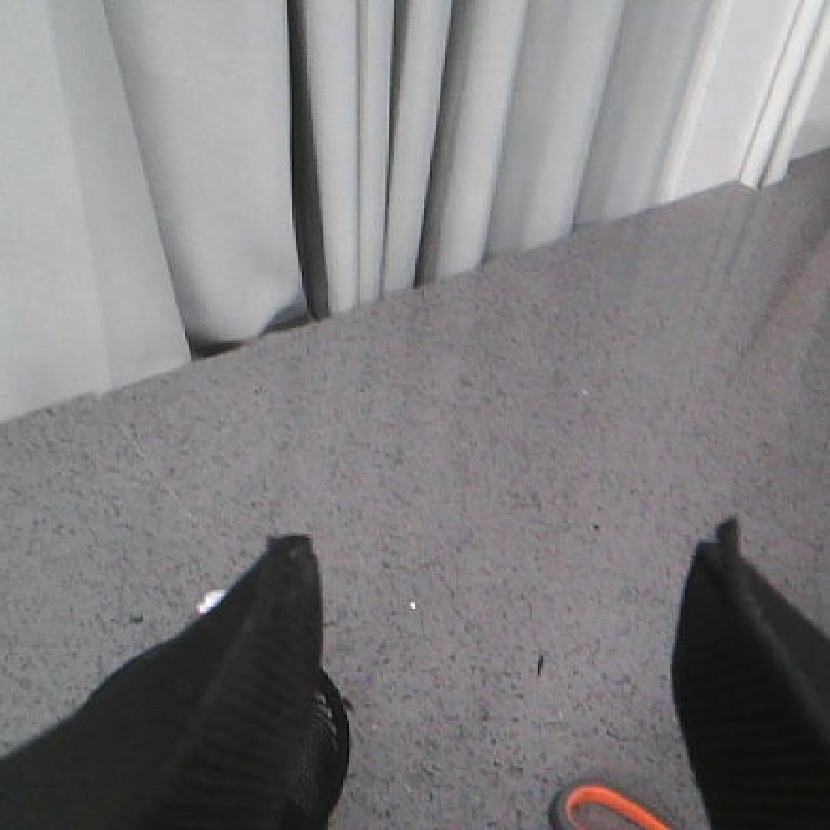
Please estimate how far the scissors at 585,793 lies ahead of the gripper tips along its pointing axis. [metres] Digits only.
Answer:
0.216
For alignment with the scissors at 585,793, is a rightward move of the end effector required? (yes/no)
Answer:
Yes.
